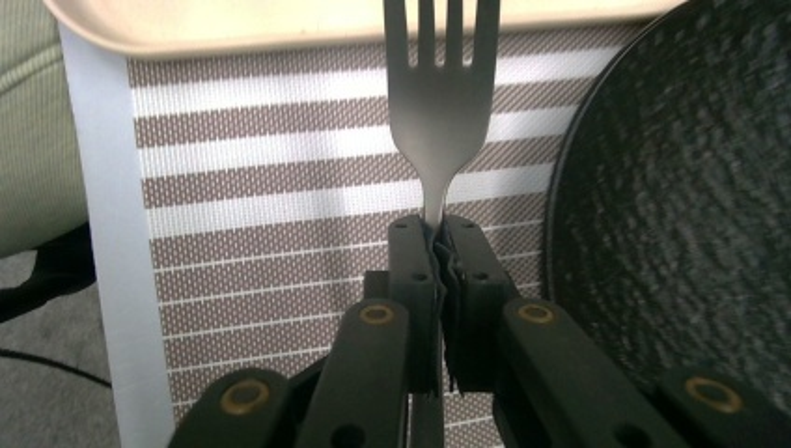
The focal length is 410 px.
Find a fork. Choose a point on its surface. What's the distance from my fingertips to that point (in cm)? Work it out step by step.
Where the fingertips would meet: pixel (426, 247), depth ≈ 11.2 cm
Fork: pixel (437, 94), depth ≈ 9.2 cm
Ahead = object depth − fingertip depth = 9.2 − 11.2 = -2.0 cm
Right of the fingertips ≈ 0.1 cm
Down from the fingertips ≈ -3.6 cm
Distance = √(ahead² + right² + down²) = √((-2.0)² + 0.1² + (-3.6)²) = 4.1 cm
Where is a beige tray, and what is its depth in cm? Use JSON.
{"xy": [144, 28], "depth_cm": 14.8}
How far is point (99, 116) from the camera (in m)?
0.148
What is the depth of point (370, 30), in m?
0.153
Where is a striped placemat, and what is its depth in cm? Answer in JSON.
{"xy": [278, 182], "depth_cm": 15.5}
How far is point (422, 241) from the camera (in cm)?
9.1
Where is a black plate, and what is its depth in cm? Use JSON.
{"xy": [668, 247], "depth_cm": 16.3}
